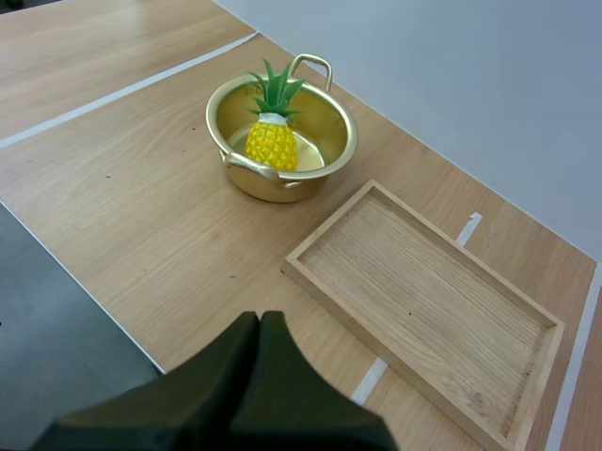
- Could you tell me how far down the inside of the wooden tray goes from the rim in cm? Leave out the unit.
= 1.6
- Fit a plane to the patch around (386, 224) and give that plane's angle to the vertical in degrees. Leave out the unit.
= 89
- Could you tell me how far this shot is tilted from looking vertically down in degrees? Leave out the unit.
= 36
